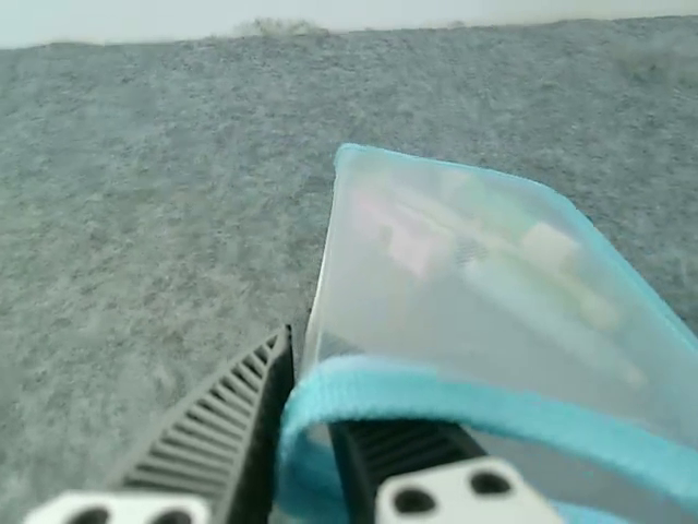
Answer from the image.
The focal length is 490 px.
(1) Based on this photo, what's the distance between point 606,181 and the pouch at 371,318 in centimetres?
Solution: 17.6 centimetres.
(2) Determine whether point 304,273 or point 526,51 is closer to the camera.
Solution: Point 304,273.
(3) Work out which of point 420,49 and point 658,311 is closer to the camera.
Solution: Point 658,311.
(4) What is the distance between the camera and the pouch at 371,318 in centimetres?
Solution: 20.0 centimetres.
(5) How far into the scene is point 103,270, counting from the camera in centimetres?
Solution: 23.0 centimetres.
(6) Depth reading at point 649,218 in centimetres?
Solution: 26.6 centimetres.
